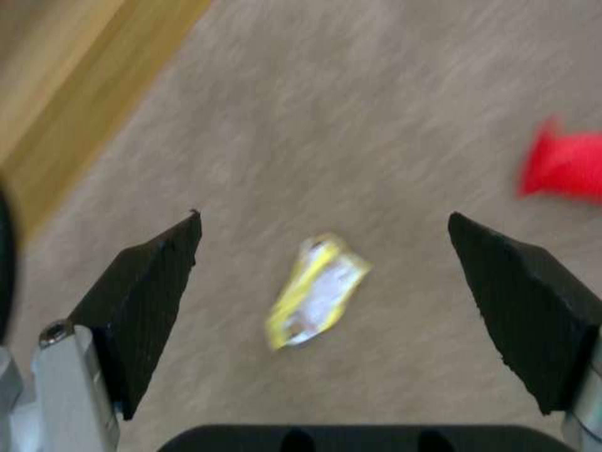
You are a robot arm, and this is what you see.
(1) Depth estimate for the yellow-and-white wrapper @ (317, 290), please. Give it in m.
Solution: 0.314
(2) Depth estimate for the red wrapper @ (564, 164), please. Give it in m.
Solution: 0.263
(3) Depth estimate for the surface at (332, 338), please. Give it in m.
Solution: 0.298
(4) Depth estimate for the surface at (41, 144), please. Give it in m.
Solution: 0.447
(5) Depth estimate for the surface at (376, 260), please. Give it in m.
Solution: 0.306
